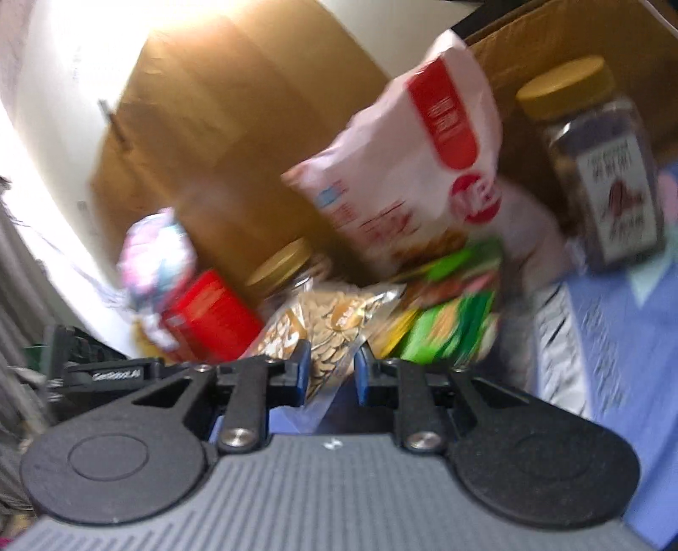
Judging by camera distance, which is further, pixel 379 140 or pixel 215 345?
pixel 215 345

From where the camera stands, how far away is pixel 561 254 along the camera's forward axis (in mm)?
234

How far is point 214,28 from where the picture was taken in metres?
0.274

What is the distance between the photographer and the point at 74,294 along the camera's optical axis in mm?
677

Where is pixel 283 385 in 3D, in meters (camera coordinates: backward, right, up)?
(-0.092, -0.015, -0.035)

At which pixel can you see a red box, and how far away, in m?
[212,321], 0.466 m

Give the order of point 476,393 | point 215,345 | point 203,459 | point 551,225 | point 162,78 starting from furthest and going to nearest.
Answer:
point 215,345
point 162,78
point 551,225
point 476,393
point 203,459

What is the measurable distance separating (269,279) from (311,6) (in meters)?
0.319

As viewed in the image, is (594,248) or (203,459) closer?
(203,459)

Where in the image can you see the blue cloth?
(634, 359)

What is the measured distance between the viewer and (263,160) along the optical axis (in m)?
0.375

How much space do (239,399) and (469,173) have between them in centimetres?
23.1

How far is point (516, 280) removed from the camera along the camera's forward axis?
9.90 inches

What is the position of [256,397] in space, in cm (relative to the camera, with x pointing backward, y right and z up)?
(-7.3, -1.9, -3.2)

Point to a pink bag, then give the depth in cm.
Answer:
[423,169], 24.8 cm

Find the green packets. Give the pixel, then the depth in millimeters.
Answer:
(448, 325), 185 millimeters

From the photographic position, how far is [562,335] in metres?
0.194

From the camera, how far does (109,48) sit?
32.5 cm

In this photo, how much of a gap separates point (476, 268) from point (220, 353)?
1.285 ft

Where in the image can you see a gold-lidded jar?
(601,177)

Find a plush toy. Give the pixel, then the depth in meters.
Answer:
[156, 249], 0.433 meters

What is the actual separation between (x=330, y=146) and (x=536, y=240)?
8.70 inches

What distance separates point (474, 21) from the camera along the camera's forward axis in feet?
0.660
